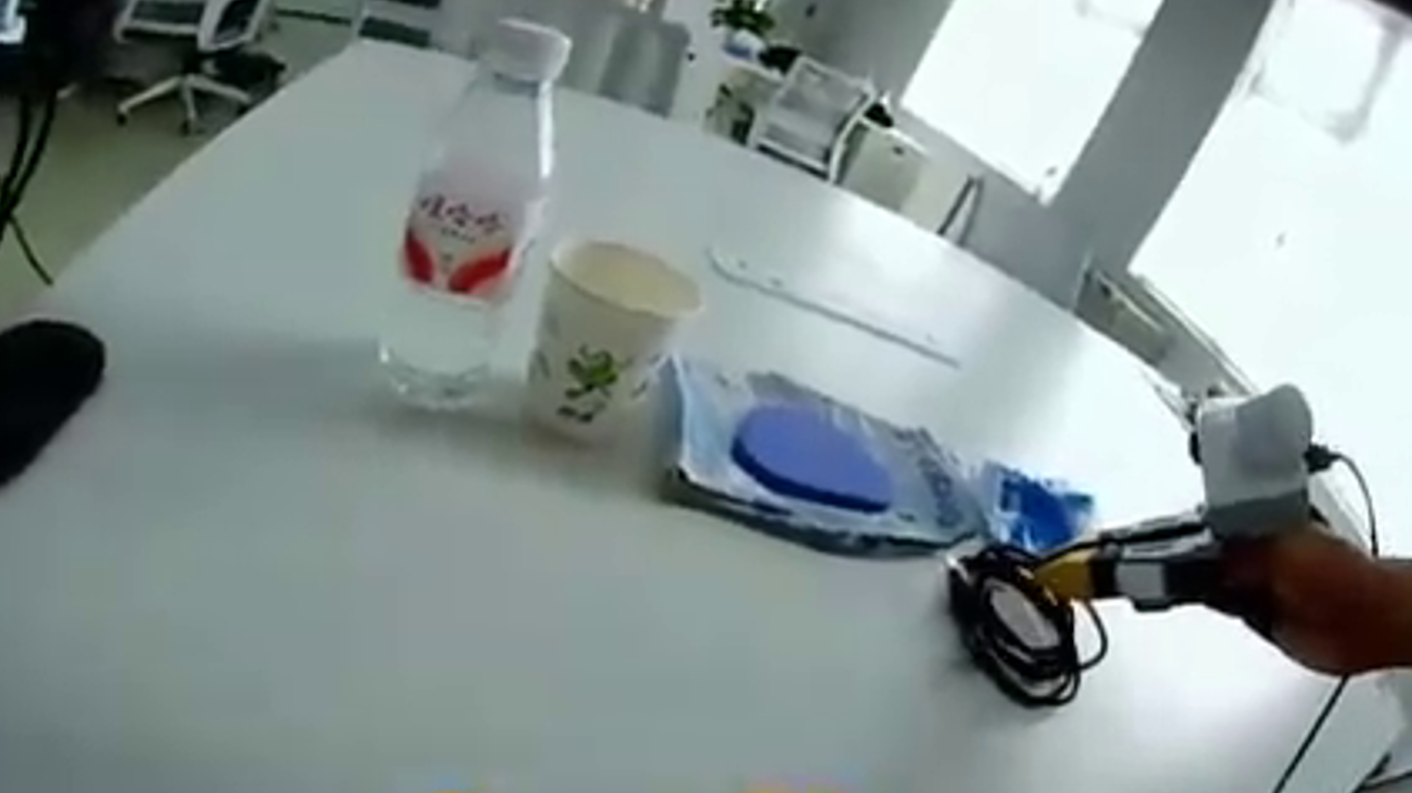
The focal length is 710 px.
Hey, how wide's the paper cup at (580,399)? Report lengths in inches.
2.3in.
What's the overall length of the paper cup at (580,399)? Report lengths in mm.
94mm.
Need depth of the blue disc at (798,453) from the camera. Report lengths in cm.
38.5cm.
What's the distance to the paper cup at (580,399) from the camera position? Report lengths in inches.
12.6in.
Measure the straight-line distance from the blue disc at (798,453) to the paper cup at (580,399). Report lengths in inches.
5.4in.
